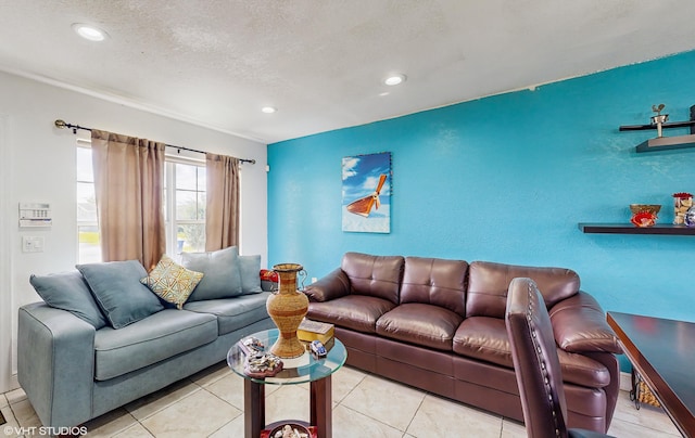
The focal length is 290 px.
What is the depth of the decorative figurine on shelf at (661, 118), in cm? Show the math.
Endpoints: (660, 103), (659, 137)
Real size ≈ 23.4 cm
Size in pixels = √((660 − 659)² + (137 − 103)²) = 34 px
Distance = focal length × real size / size in pixels = 290 × 23.4 / 34 = 199.6 cm
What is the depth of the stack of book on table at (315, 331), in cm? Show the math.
Endpoints: (297, 328), (334, 336)
Real size ≈ 23.2 cm
Size in pixels = √((334 − 297)² + (336 − 328)²) = 38 px
Distance = focal length × real size / size in pixels = 290 × 23.2 / 38 = 177.1 cm
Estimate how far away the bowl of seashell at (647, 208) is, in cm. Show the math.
Endpoints: (629, 208), (660, 209)
Real size ≈ 21.6 cm
Size in pixels = √((660 − 629)² + (209 − 208)²) = 31 px
Distance = focal length × real size / size in pixels = 290 × 21.6 / 31 = 202.1 cm
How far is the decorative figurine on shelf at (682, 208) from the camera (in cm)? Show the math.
Endpoints: (683, 192), (683, 225)
Real size ≈ 22.4 cm
Size in pixels = 225 − 192 = 33 px
Distance = focal length × real size / size in pixels = 290 × 22.4 / 33 = 196.8 cm
